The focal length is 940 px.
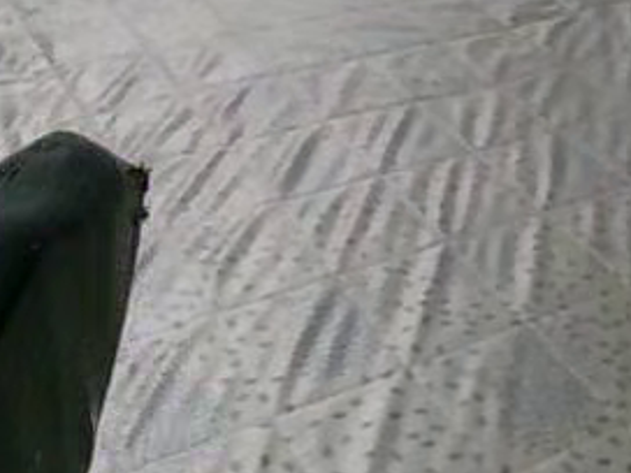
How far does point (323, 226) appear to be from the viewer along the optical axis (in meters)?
0.72

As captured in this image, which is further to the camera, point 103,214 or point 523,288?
point 523,288

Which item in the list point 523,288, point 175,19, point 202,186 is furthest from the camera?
point 175,19

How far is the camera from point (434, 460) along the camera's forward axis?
22.15 inches

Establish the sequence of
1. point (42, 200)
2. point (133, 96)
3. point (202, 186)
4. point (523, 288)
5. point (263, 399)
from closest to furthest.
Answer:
point (42, 200), point (263, 399), point (523, 288), point (202, 186), point (133, 96)

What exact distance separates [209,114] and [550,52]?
1.162 ft

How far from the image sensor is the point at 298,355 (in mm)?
623

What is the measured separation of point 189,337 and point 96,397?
0.55m

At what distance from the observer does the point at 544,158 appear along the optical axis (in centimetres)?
79.5

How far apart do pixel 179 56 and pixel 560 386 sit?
50.0 centimetres

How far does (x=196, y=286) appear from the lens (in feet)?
2.21

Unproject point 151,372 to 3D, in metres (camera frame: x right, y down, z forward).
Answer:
(-0.102, 0.084, 0.613)

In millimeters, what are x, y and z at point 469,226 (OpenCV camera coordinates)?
(119, -8, 725)

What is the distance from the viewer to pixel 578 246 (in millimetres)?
711

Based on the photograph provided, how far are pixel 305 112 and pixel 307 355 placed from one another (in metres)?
0.29

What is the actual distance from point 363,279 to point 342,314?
0.125ft

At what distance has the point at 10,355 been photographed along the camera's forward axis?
2.76 inches

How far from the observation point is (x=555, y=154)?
802mm

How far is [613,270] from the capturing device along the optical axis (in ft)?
2.27

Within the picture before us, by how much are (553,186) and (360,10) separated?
0.34 meters

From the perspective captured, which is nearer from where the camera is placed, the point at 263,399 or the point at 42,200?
the point at 42,200

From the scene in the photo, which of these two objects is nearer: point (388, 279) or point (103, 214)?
point (103, 214)

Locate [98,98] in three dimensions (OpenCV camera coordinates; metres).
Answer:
(-0.195, -0.125, 0.860)
